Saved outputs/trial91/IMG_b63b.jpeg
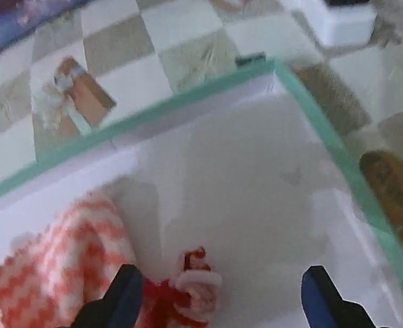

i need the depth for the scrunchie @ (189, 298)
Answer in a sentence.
Its depth is about 0.163 m.
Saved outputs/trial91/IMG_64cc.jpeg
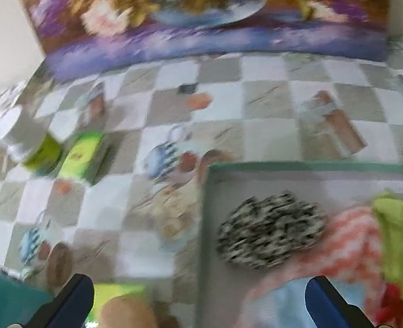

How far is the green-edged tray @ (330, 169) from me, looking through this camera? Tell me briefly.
Somewhere near 0.217 m.
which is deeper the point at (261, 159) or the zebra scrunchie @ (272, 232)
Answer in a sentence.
That's the point at (261, 159).
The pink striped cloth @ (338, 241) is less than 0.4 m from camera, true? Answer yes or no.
yes
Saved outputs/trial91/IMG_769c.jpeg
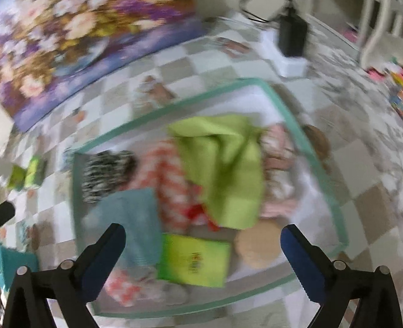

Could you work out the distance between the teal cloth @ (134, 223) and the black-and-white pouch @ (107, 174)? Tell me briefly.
About 0.074 m apart.
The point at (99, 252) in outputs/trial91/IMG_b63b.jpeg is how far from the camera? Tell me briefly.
About 0.182 m from the camera.
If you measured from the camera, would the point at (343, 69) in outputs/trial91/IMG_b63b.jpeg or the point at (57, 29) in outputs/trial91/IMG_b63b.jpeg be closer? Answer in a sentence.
The closer one is the point at (343, 69) in outputs/trial91/IMG_b63b.jpeg.
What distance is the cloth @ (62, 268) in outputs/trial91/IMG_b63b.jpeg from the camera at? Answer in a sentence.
It's about 0.171 m away.
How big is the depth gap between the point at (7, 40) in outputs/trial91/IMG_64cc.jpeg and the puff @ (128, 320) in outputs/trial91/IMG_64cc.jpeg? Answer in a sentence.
It's 0.265 m farther away.
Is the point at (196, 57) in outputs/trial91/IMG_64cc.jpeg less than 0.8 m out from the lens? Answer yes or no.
yes
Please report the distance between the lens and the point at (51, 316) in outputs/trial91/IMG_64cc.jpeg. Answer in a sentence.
The camera is 0.063 m from the point at (51, 316) in outputs/trial91/IMG_64cc.jpeg.
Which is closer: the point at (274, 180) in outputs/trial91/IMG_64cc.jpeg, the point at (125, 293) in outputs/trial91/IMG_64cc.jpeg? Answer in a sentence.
The point at (125, 293) in outputs/trial91/IMG_64cc.jpeg is nearer.
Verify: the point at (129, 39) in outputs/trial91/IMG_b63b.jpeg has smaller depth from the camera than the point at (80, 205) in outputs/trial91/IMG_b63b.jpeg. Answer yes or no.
no
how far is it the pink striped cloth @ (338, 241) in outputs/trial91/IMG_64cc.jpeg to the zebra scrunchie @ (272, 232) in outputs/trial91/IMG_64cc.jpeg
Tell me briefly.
Looks like 0.057 m.
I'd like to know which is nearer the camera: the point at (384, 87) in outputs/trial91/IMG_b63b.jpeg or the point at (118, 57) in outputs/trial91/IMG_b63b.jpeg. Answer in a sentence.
That would be the point at (384, 87) in outputs/trial91/IMG_b63b.jpeg.
